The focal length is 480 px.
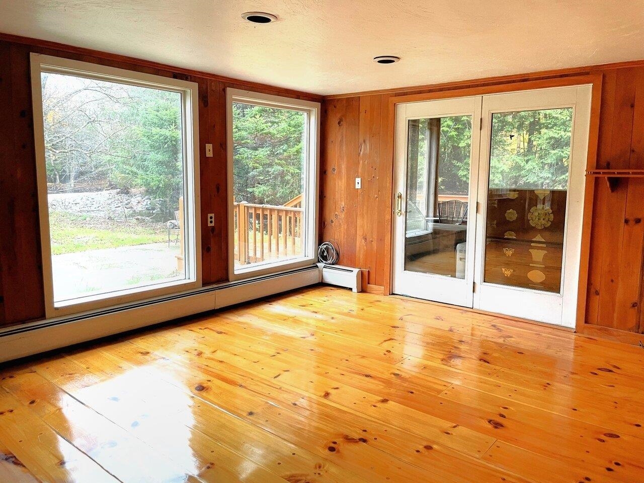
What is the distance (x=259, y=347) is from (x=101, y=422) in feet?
4.52

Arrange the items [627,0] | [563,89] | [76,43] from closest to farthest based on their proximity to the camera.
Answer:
[627,0] < [76,43] < [563,89]

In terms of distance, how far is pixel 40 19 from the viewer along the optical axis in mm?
2865

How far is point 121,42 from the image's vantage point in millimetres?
3361

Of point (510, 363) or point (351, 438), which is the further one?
point (510, 363)

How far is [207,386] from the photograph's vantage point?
3021 mm

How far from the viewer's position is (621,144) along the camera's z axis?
388 centimetres

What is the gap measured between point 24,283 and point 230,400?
181cm

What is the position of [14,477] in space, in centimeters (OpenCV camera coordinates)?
(-135, 104, 210)

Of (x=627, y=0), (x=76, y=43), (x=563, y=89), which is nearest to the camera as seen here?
(x=627, y=0)

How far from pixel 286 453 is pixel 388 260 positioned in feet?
10.7

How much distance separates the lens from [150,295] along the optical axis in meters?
4.18

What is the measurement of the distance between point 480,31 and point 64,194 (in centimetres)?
317

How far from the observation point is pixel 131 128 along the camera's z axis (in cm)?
402

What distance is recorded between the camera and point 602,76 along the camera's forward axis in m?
3.89

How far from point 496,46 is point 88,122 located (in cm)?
309

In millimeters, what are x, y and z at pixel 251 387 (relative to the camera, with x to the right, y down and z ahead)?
(-444, 925, 3025)

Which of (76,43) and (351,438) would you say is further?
(76,43)

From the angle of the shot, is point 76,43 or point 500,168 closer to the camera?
point 76,43

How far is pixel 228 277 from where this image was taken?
15.9 feet

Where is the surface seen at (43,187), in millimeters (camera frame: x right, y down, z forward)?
(-2007, -389, 3439)

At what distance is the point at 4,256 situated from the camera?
131 inches

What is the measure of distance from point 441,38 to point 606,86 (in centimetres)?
170
